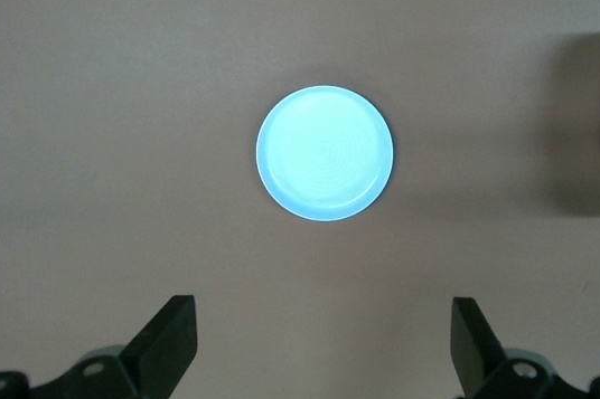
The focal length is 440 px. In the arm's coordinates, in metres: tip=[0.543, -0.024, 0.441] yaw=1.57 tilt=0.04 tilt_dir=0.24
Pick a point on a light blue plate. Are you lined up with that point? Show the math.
Light blue plate: pixel (326, 150)
Where the gripper would land: (340, 163)
Error right in the image: about -0.019 m
Error up in the image: about 0.019 m
Image right, in the arm's axes = (cos(yaw), sin(yaw)) = (cos(1.57), sin(1.57)) = (0.001, 1.000)
Image up, in the arm's axes = (-sin(yaw), cos(yaw)) = (-1.000, 0.001)
Move = error right * image right + error up * image up = -0.019 * (0.001, 1.000) + 0.019 * (-1.000, 0.001) = (-0.019, -0.019) m
Target = tip + move = (0.543, -0.024) + (-0.019, -0.019) = (0.524, -0.043) m
Length of the move = sqrt((-0.019)^2 + (-0.019)^2) = 0.027 m
Lined up (within 0.02 m)? 0.027 >= 0.02, so no
